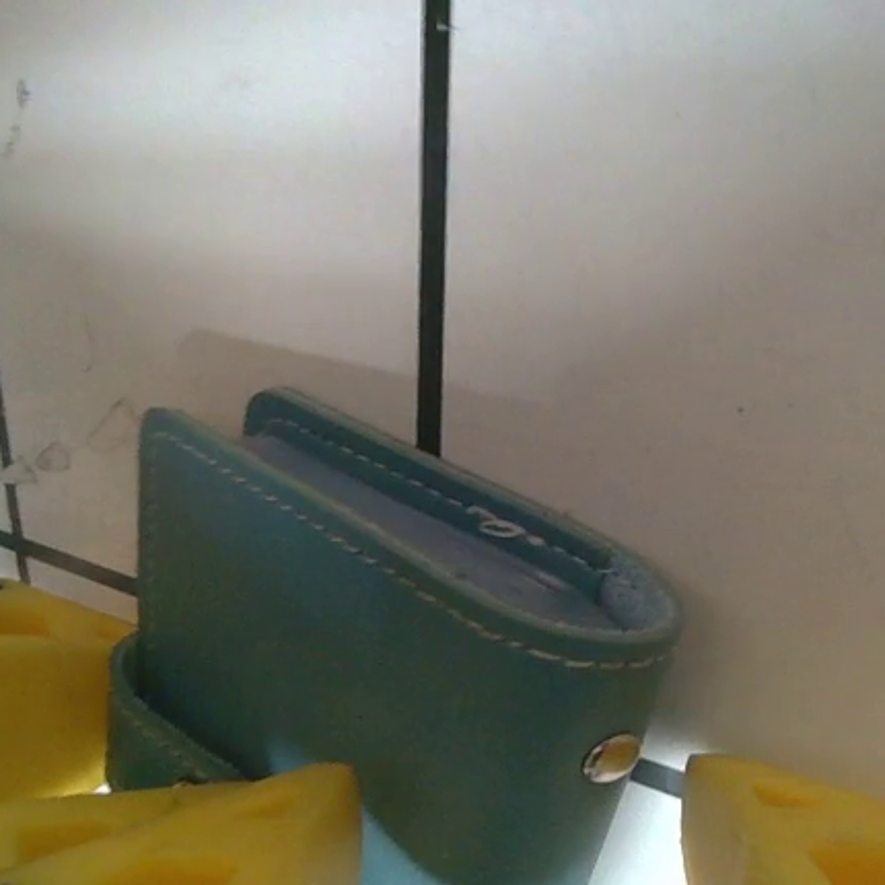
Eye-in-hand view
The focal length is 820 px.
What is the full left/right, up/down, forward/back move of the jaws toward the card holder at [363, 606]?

left 18 mm, then up 21 mm, then forward 9 mm

